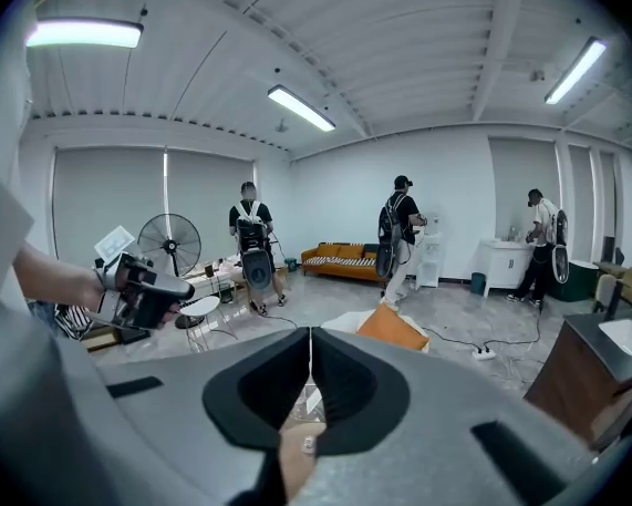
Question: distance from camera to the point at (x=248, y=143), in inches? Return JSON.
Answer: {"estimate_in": 111.6}

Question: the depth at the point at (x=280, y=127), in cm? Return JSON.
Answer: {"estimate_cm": 201.9}

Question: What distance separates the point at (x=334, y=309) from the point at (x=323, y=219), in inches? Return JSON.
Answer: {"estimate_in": 86.6}

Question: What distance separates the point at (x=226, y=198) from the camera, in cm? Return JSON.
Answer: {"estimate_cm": 290.9}

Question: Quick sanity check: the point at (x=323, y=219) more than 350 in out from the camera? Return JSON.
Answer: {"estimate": false}

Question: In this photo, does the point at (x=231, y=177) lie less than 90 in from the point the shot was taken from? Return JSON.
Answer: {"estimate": false}

